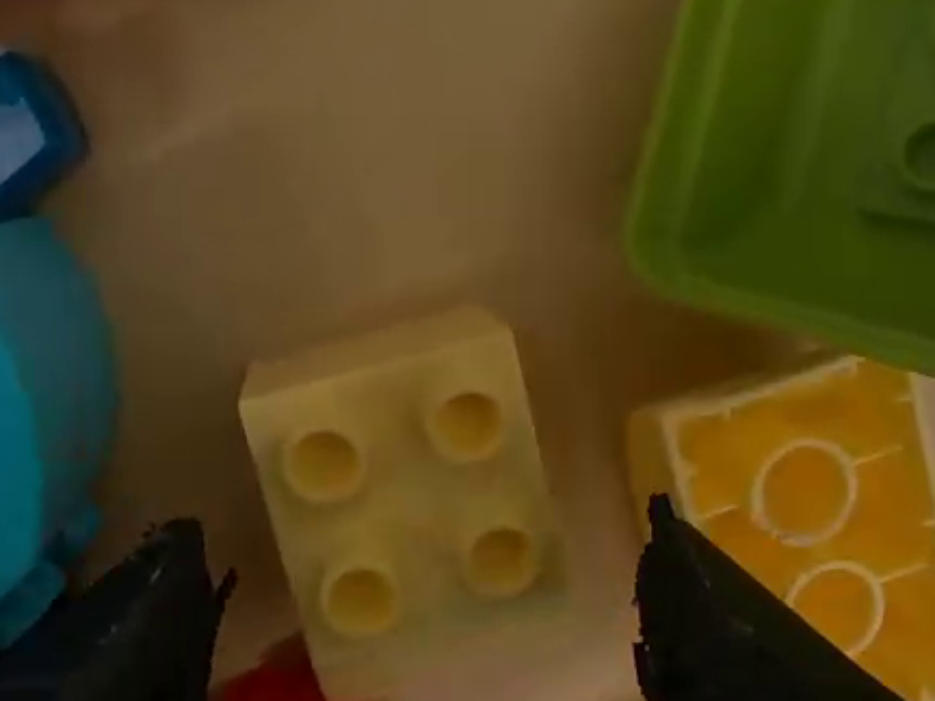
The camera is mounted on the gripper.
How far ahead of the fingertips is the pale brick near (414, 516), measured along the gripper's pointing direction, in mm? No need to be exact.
6mm
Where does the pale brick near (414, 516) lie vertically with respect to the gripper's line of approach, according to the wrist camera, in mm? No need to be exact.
2mm up
